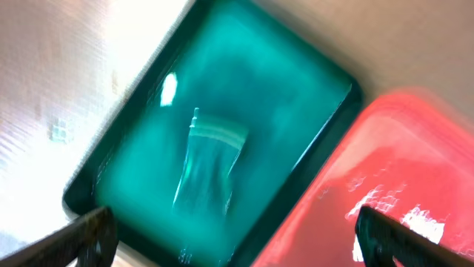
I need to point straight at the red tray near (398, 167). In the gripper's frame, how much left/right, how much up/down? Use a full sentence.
The alignment correction needed for the red tray near (398, 167) in gripper coordinates is 0.183 m right and 0.081 m down.
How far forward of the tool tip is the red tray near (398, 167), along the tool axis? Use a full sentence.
Projected onto the approach axis, the distance from the fingertips to the red tray near (398, 167) comes to 0.156 m.
